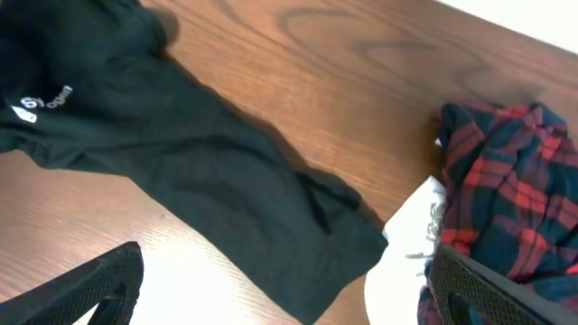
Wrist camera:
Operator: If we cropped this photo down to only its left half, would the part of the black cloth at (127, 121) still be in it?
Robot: yes
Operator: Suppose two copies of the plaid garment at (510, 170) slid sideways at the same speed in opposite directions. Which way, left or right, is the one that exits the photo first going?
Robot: right
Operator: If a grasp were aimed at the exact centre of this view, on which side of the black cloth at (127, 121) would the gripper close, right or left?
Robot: right
